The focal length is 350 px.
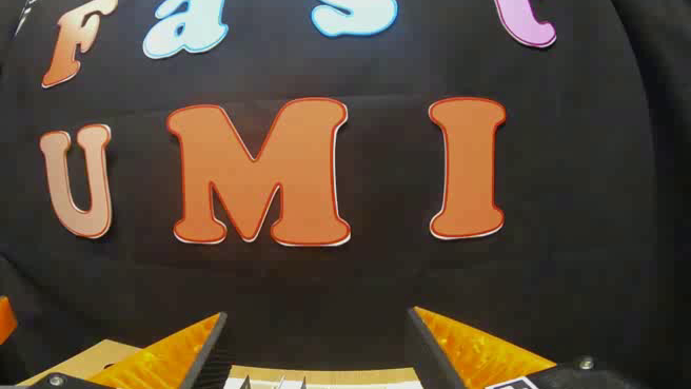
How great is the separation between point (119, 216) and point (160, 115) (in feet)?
0.887

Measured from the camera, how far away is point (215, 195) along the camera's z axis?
1.995 feet

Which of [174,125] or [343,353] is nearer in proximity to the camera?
[174,125]

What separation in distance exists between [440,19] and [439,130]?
0.261 metres

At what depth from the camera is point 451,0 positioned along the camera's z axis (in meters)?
0.565

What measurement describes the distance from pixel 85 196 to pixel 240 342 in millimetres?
525

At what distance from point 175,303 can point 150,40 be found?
0.679 m

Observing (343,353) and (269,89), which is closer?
(269,89)

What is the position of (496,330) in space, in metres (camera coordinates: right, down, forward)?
(0.353, 0.352, 0.657)

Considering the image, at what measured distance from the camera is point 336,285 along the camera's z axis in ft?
2.086

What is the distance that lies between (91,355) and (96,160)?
60.5 cm

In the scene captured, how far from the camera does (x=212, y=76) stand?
0.581 metres

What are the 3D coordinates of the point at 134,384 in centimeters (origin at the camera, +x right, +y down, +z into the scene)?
(-6.5, 7.2, 7.6)

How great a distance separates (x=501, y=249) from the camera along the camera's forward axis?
2.042 ft

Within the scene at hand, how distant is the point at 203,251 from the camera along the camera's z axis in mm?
625

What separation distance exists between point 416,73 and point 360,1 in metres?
0.206

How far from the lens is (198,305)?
65.4 centimetres

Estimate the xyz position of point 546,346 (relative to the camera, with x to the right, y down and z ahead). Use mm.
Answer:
(518, 435, 656)

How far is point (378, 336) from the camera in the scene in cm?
66.0

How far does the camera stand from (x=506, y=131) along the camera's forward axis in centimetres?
59.1

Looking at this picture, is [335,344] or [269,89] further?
[335,344]
